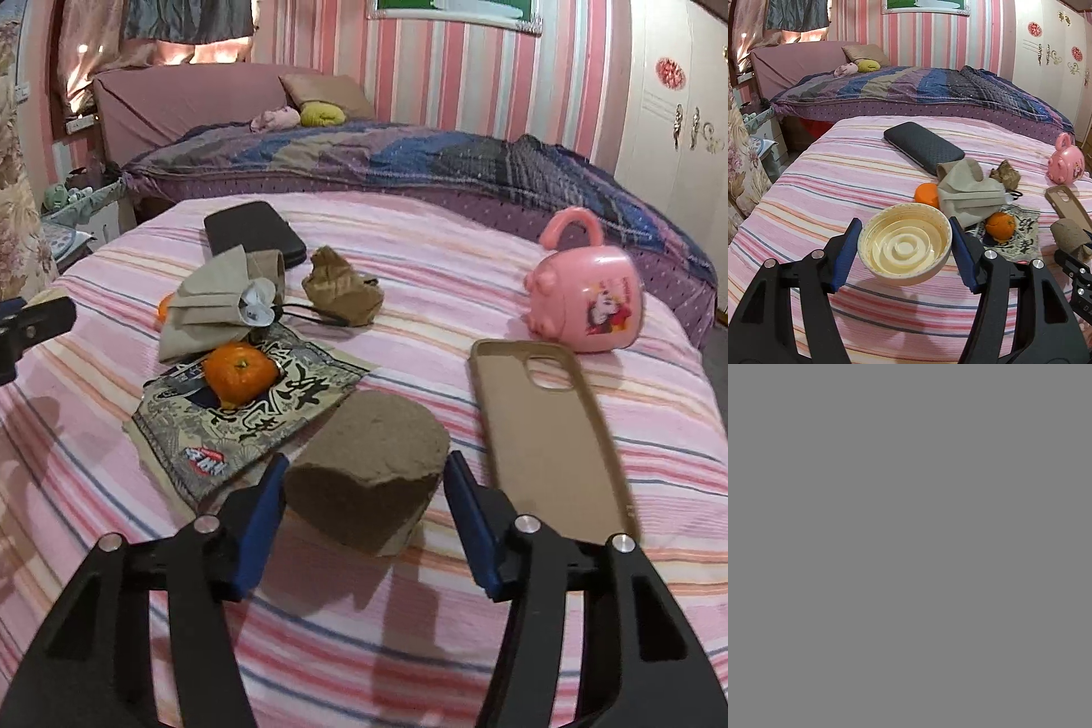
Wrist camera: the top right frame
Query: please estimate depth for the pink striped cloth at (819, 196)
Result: Maybe 22.1 cm.
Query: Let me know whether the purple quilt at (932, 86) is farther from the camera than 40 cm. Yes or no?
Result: Yes
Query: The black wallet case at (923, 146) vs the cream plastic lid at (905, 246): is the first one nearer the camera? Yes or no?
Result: No
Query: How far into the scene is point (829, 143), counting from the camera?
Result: It's 32.8 cm away.
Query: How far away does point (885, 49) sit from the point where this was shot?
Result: 213.9 cm.
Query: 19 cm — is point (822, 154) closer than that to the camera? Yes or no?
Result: No
